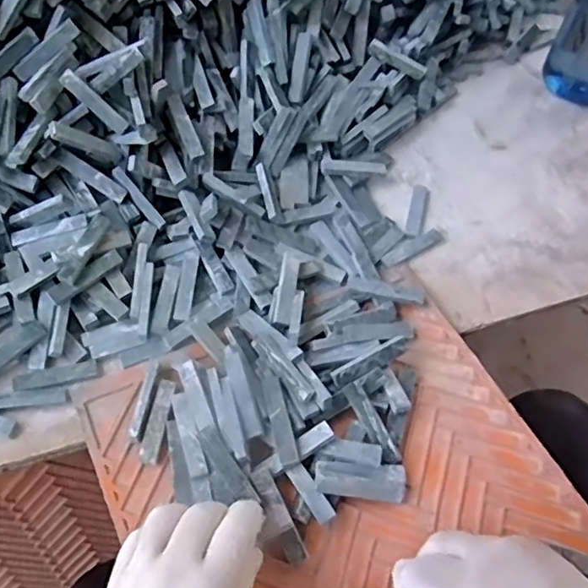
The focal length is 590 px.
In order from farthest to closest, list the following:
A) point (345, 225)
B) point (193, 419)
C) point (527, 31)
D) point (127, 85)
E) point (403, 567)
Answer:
1. point (527, 31)
2. point (345, 225)
3. point (127, 85)
4. point (193, 419)
5. point (403, 567)

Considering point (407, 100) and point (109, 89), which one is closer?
point (109, 89)

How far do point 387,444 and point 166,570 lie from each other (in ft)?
0.589

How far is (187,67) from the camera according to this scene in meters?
0.522

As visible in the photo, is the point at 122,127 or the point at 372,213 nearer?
the point at 122,127

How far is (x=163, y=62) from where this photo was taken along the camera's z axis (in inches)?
20.29

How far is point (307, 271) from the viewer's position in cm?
48.4

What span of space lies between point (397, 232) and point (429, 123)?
0.148 metres

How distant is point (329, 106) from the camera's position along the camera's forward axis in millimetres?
556

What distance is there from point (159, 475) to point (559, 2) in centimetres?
68.2

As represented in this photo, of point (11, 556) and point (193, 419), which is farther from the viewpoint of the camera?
point (11, 556)

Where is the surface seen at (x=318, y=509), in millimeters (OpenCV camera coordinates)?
(15, 141, 381)

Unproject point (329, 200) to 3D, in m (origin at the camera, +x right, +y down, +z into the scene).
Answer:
(0.030, -0.083, 0.535)

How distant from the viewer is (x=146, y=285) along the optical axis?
46.3 cm

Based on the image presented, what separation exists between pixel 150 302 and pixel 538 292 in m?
0.325

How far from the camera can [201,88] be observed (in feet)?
1.721

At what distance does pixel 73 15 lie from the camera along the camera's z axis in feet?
1.537

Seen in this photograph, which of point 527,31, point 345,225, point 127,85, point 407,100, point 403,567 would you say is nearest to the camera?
point 403,567

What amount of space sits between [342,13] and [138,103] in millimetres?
220

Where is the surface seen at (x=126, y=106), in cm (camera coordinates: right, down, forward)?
(-14.0, -15.5, 48.6)

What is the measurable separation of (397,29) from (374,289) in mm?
301

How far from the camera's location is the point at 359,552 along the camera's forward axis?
15.04 inches

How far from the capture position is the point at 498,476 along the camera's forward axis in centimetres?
42.0
